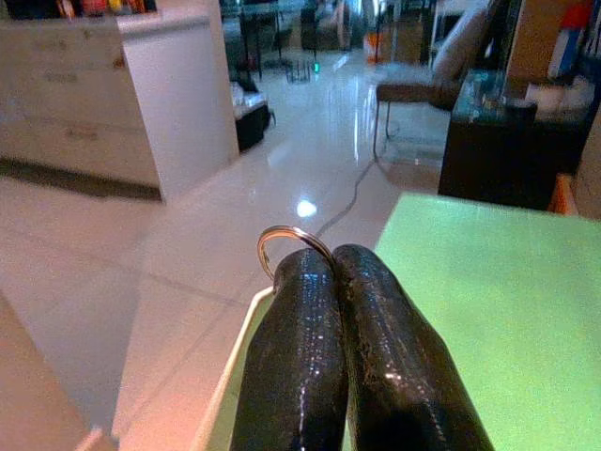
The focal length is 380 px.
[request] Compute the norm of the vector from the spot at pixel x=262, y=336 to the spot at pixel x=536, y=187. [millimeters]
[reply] Just about 953mm.
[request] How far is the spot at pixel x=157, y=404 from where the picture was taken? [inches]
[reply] The depth is 34.4in.
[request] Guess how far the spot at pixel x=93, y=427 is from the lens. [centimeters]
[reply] 82.0cm from the camera.
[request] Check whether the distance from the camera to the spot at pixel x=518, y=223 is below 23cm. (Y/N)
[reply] N.
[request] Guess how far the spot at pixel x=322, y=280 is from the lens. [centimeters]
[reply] That's 7.7cm.
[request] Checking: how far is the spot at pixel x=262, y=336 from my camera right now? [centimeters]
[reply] Somewhere near 6.6cm.
